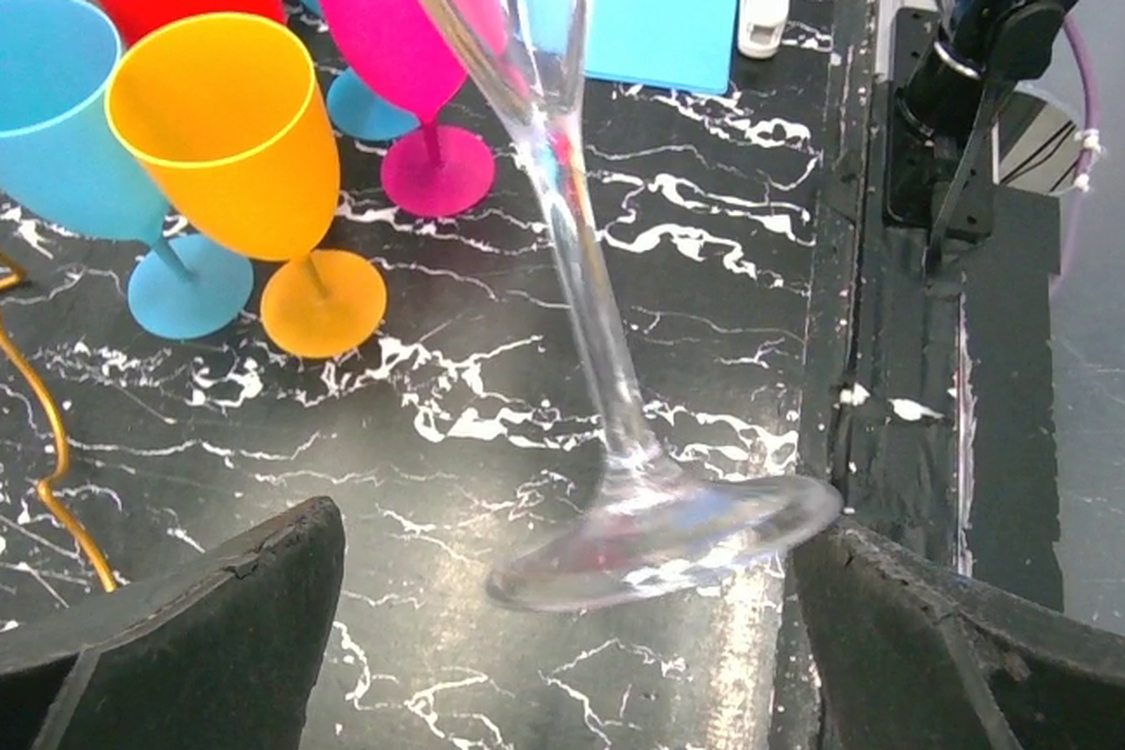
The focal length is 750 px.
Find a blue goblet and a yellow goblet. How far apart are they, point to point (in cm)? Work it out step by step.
Blue goblet: at (11, 61), depth: about 33.2 cm
Yellow goblet: at (216, 108), depth: about 34.5 cm
Gap in the image plane: about 8.8 cm
Depth gap = 34.5 - 33.2 = 1.3 cm
Straight-line distance = sqrt(gap in the image plane^2 + depth gap^2) = sqrt(8.8^2 + 1.3^2) = 8.9 cm
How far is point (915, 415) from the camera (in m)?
0.44
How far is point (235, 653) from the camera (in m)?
0.10
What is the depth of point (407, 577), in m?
0.39
